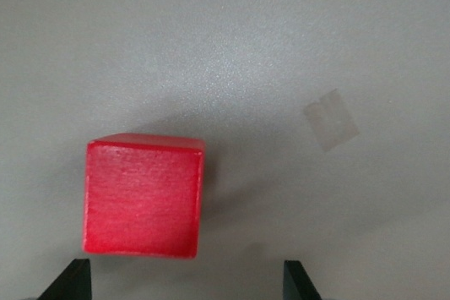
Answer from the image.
Operator: Looking at this frame, how far are the fingertips from the red block seen at [144, 195]?
Robot: 5.0 centimeters.
